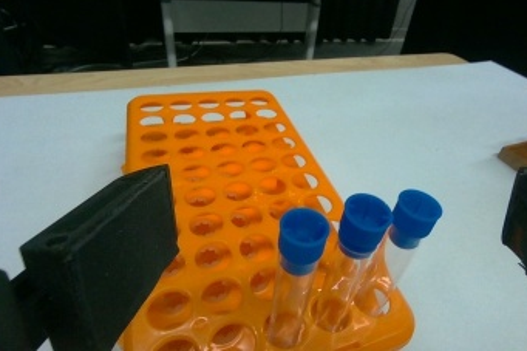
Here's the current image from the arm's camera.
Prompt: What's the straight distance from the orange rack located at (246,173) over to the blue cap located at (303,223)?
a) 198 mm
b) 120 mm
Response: b

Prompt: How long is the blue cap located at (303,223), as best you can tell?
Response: 22 mm.

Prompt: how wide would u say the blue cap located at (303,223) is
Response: 15 mm.

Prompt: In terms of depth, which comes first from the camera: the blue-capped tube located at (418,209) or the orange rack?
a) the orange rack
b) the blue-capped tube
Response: b

